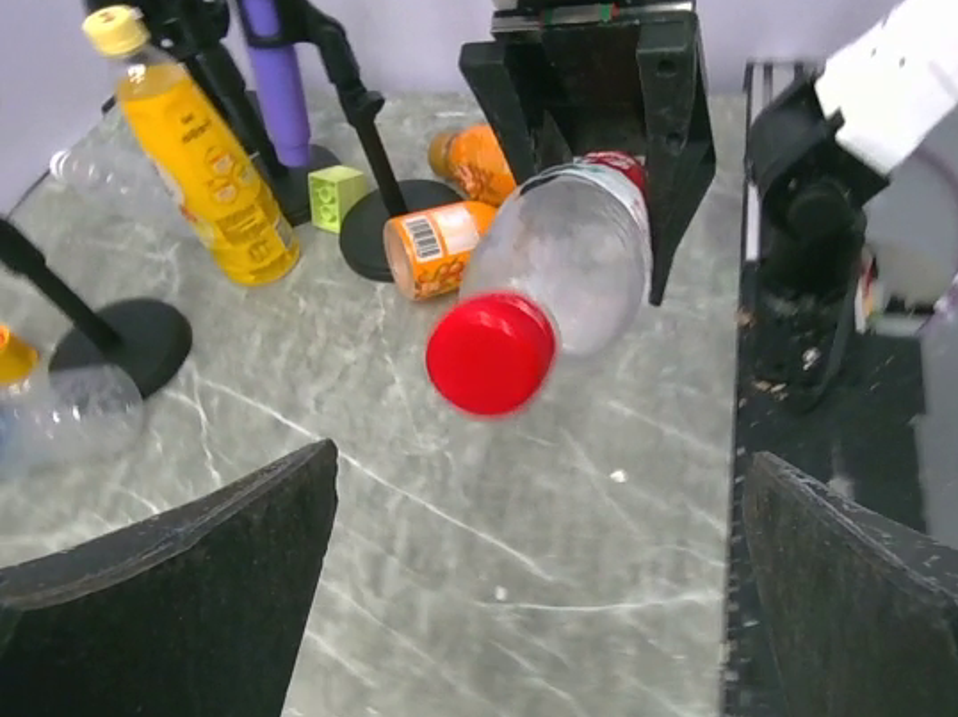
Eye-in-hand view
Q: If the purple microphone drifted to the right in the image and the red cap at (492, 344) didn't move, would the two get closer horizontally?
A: Yes
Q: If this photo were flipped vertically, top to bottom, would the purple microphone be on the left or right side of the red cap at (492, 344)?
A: Left
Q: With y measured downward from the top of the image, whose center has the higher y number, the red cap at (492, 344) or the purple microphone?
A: The red cap
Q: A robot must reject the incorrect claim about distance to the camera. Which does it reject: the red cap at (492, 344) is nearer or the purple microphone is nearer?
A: The purple microphone is nearer
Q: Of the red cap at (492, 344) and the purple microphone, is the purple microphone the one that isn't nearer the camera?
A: Yes
